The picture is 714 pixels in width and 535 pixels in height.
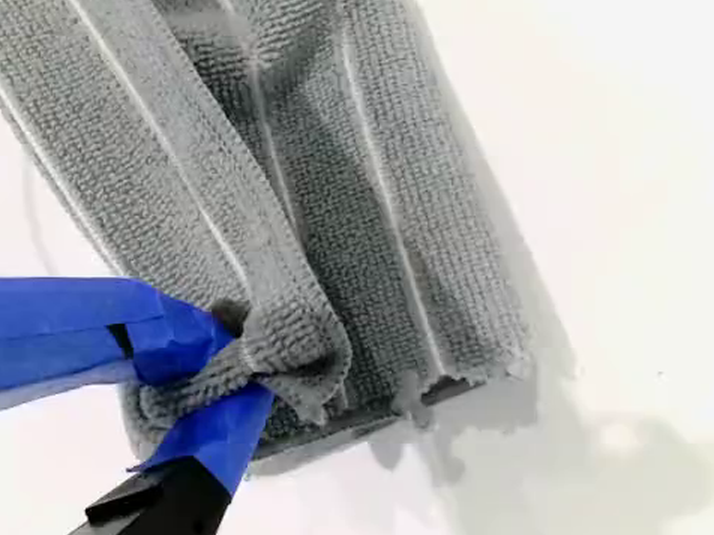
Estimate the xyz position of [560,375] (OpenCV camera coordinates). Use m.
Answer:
(0.054, 0.029, 0.182)

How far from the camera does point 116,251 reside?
140mm

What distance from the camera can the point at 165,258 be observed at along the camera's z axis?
14.2 centimetres

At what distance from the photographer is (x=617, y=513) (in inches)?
7.08

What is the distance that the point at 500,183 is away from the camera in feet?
0.58

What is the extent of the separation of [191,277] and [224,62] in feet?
0.19

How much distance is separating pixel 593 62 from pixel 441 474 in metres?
0.12

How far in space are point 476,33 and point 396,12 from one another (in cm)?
2.1

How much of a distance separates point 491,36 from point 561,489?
0.12 metres

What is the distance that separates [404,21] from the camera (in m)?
0.17

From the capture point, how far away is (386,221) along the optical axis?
6.54 inches

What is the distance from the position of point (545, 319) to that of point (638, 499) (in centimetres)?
5.1

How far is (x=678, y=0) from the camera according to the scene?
0.499ft

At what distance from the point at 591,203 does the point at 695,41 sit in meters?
0.04

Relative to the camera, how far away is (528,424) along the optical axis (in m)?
0.19

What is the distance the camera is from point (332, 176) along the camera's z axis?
0.556 ft

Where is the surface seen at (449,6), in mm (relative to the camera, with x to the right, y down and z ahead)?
(23, -65, 176)

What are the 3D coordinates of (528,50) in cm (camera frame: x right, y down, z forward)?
(4.1, -5.2, 16.9)
